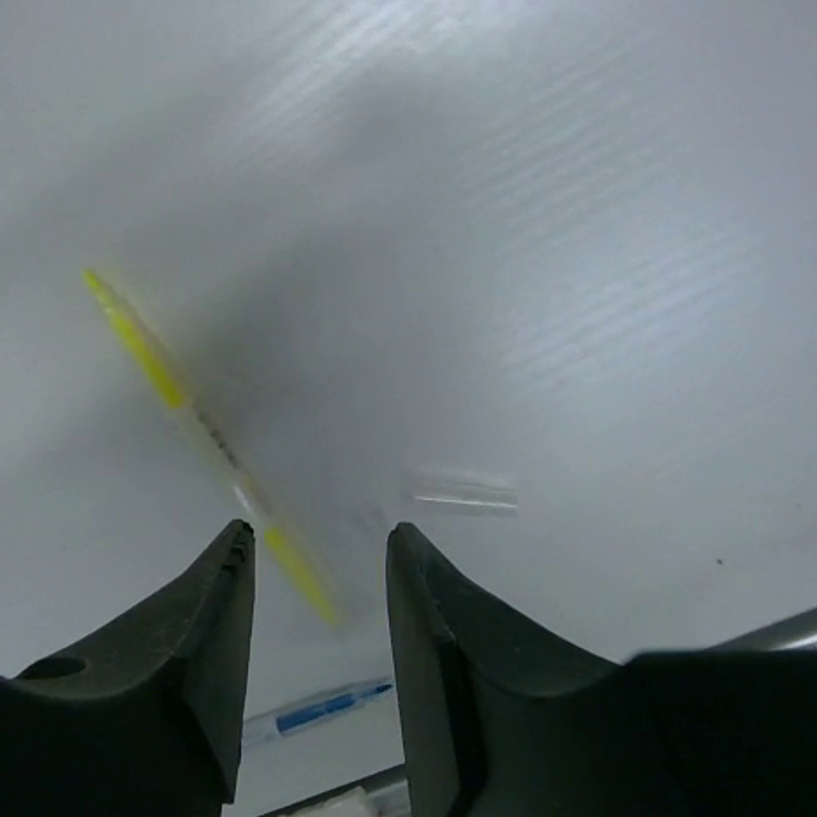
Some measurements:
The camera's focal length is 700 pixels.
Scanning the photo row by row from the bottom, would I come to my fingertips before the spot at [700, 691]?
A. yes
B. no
B. no
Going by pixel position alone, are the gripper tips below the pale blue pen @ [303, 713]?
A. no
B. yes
A. no
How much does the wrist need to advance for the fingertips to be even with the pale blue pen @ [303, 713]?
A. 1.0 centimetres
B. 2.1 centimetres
A. 1.0 centimetres
